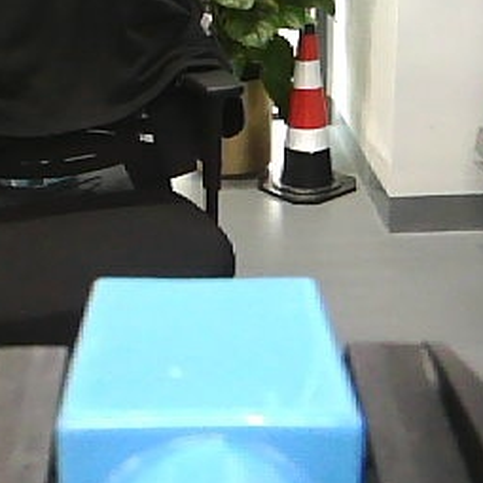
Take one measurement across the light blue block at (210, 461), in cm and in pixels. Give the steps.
Real size ≈ 2.8 cm
Edge pixels: (57, 463), (362, 460)
Size in pixels = √((362 - 57)² + (463 - 460)²) = 305 px
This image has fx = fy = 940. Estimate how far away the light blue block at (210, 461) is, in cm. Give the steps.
Distance from the camera = focal length · real size / size in pixels = 940 · 2.8 / 305 = 8.6 cm
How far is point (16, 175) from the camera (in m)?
1.801
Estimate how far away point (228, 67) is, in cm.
180.4
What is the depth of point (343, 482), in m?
0.088
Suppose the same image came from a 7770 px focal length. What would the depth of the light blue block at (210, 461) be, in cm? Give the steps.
Distance from the camera = focal length · real size / size in pixels = 7770 · 2.8 / 305 = 71.3 cm
